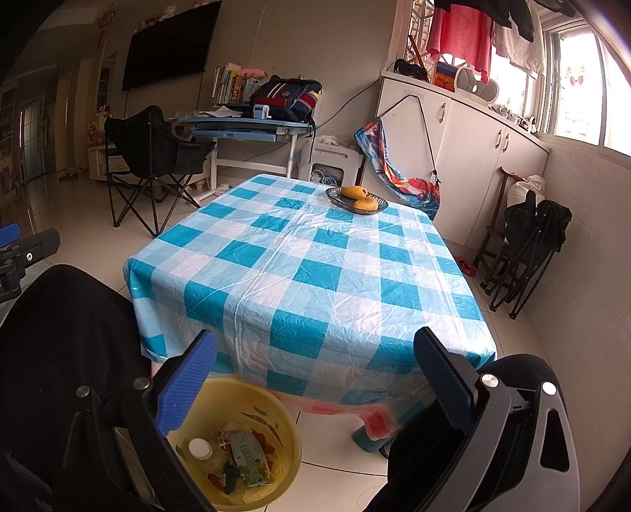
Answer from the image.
### Of the two, pixel (313, 291) and pixel (238, 396), which one is farther back?
pixel (238, 396)

### When you look at this photo, can you tell me which of the two, pixel (372, 338) or pixel (352, 280), is positioned farther away from the camera that took it?
pixel (352, 280)

### Let me check the distance from pixel (238, 396) to pixel (372, 338). Give it in centimetres. Leave out the unit.
26.4

### Okay, pixel (455, 383) versus pixel (135, 346): which one's closer to the camera?
pixel (455, 383)

### What is the depth value of pixel (330, 109)? Give it in centimetres. Leave out the unit.
137.5

